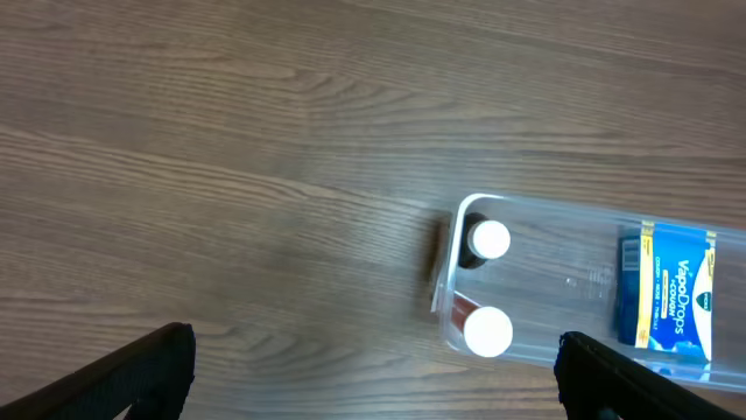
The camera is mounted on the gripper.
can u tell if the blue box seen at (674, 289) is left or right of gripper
right

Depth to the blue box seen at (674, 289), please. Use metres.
0.369 m

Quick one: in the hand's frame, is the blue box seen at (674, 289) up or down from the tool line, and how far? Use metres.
0.160 m down

